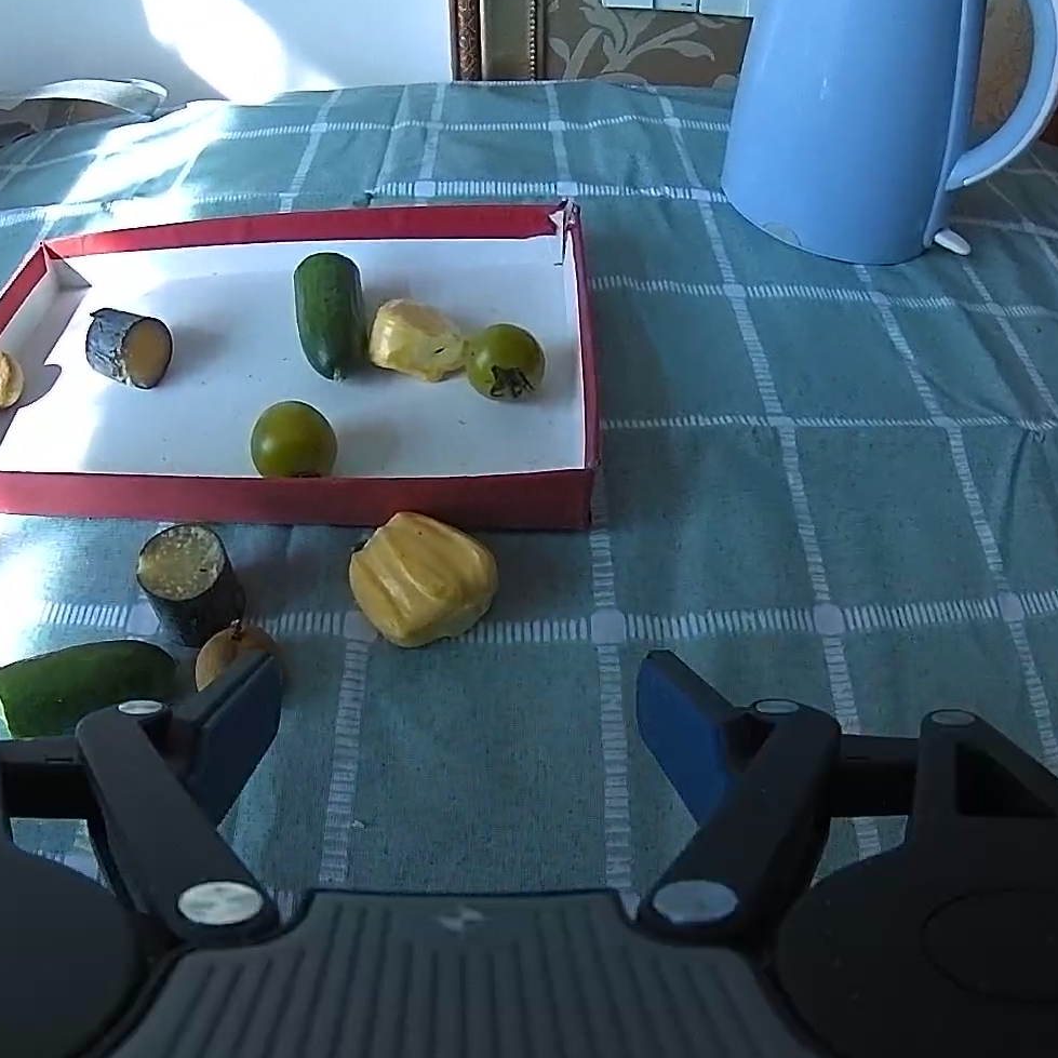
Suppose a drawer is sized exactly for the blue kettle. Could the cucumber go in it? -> Yes
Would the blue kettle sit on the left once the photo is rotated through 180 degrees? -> Yes
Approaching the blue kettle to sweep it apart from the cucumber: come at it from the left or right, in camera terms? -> Left
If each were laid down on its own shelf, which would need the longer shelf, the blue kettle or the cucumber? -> The blue kettle
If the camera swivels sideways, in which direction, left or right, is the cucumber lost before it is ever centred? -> Right
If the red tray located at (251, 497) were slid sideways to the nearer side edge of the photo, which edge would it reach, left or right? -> Left
